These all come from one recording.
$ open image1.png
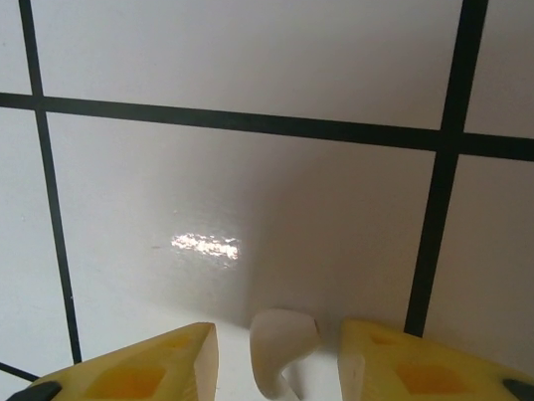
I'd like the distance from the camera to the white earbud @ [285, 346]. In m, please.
It's 0.091 m away.
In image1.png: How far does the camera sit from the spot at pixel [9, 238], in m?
I'd estimate 0.124 m.
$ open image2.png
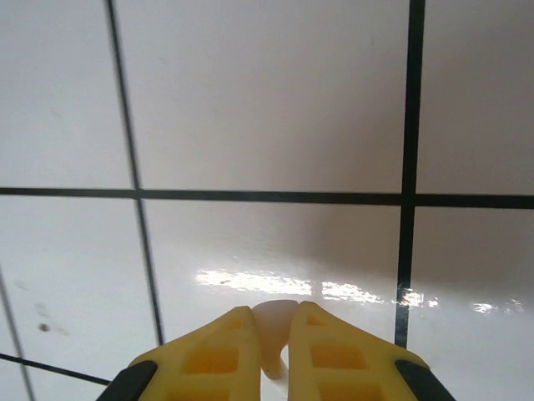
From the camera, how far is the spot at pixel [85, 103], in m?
That's 0.129 m.
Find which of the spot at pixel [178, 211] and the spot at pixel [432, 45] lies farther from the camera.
Looks like the spot at pixel [178, 211].
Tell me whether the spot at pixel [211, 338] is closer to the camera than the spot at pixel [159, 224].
yep
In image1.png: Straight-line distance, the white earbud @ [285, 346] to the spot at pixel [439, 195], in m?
Around 0.048 m, point to point.
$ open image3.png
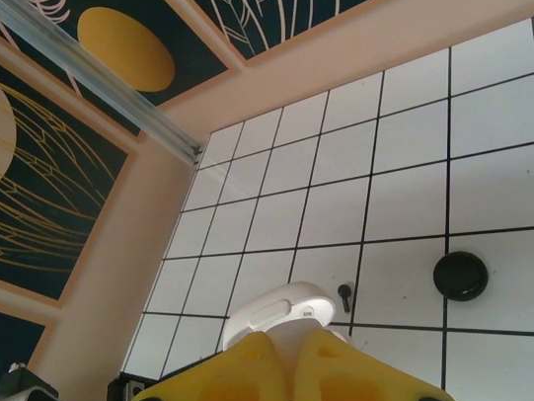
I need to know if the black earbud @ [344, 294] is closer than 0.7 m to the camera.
yep
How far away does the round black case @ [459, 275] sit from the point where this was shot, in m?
I'd say 0.359 m.
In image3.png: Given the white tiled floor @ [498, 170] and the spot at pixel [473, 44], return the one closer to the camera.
The nearer one is the white tiled floor @ [498, 170].
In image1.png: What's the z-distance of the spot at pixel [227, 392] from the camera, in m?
0.112 m or so.
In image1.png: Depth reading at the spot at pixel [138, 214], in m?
0.103 m or so.
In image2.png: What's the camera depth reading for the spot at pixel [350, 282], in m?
Roughly 0.112 m.
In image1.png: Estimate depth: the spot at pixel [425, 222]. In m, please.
It's 0.078 m away.
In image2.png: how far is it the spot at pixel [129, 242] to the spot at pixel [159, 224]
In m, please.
It's about 0.019 m.
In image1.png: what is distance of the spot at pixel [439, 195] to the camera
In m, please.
Roughly 0.075 m.
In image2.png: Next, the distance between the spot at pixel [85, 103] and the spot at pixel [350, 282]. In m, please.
Around 0.121 m, point to point.
